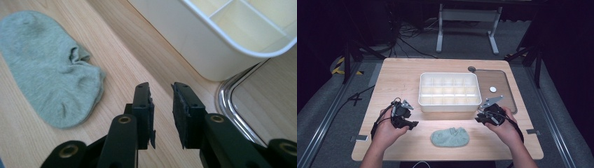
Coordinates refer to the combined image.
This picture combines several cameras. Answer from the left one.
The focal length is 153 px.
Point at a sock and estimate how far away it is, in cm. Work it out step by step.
Pixel: (49, 66)
Edges: (19, 88), (78, 43)
Size in pixels = √((78 − 19)² + (88 − 43)²) = 74 px
Actual size ≈ 8.2 cm
Distance from the camera = focal length × actual size ÷ size in pixels = 153 × 8.2 ÷ 74 = 17.0 cm
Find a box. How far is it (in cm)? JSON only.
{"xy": [196, 38], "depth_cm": 13.0}
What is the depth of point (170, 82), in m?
0.175
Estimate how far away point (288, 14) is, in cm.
17.5
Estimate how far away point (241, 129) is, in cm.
15.8
